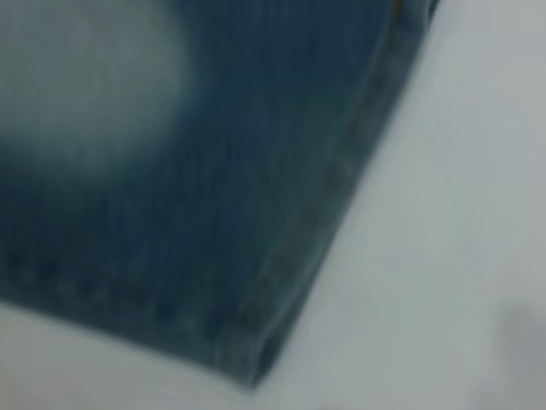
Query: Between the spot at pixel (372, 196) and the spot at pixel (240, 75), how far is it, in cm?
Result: ~7.5 cm
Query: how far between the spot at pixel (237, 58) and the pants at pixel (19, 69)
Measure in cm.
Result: ~10.0 cm
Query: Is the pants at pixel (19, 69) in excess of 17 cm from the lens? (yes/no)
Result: yes
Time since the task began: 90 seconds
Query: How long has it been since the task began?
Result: It has been 90 seconds since the task began.
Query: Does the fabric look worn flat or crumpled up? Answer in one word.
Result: Flat
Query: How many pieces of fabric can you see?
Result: Just one
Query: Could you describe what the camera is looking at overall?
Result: It's a blurry close-up of a piece of blue denim, with a paler faded patch toward the upper left and seams along its edges. It lies against a plain, light grey surface, and a soft shadow shows at the lower right.
